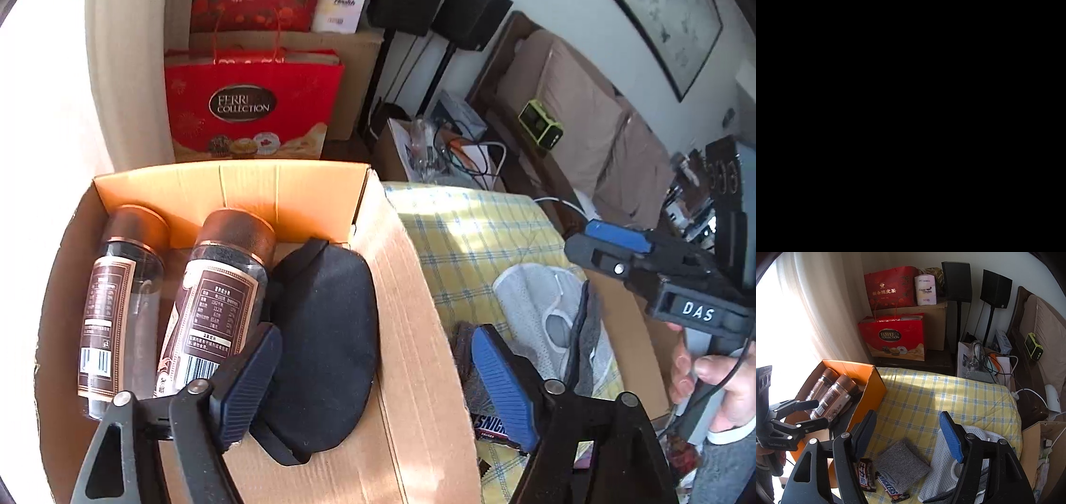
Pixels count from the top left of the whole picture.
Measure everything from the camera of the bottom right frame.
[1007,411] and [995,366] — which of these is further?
[995,366]

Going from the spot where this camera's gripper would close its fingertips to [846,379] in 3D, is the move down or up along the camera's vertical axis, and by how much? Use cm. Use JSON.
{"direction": "up", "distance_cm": 3.9}

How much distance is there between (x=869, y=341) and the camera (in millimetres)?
592

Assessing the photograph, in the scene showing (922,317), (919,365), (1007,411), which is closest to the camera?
(1007,411)

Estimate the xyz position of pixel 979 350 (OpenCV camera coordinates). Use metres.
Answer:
(0.362, -0.152, 0.514)

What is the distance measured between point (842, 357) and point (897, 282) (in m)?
0.408

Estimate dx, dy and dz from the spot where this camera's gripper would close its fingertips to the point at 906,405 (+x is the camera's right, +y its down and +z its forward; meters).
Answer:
(-0.005, 0.023, 0.160)

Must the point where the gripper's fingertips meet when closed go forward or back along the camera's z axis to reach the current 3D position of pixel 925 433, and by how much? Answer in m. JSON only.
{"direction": "forward", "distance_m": 0.110}

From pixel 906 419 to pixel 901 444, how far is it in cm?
7.3

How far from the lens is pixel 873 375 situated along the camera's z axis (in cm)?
24.3

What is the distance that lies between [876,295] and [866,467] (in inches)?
25.29

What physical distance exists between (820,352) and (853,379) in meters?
0.154

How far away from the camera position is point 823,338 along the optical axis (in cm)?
31.8

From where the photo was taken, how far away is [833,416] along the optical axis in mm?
262

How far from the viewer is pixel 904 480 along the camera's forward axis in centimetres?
15.9

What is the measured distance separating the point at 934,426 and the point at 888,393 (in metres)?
0.146

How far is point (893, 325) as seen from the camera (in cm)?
48.4

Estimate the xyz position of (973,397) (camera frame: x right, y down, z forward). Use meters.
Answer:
(0.169, 0.043, 0.273)

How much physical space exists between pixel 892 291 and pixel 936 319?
0.248 meters

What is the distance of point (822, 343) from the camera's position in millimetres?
305

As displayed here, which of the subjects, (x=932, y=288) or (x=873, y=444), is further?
(x=932, y=288)

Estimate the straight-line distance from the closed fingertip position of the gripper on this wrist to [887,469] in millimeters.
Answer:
141

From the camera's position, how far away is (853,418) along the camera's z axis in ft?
0.602

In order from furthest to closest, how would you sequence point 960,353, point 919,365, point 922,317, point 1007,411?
point 919,365 → point 960,353 → point 922,317 → point 1007,411

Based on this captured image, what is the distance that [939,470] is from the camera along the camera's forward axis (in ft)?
0.560

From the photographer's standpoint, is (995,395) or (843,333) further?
(843,333)

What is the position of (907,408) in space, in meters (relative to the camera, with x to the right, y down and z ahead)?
(-0.001, 0.067, 0.283)
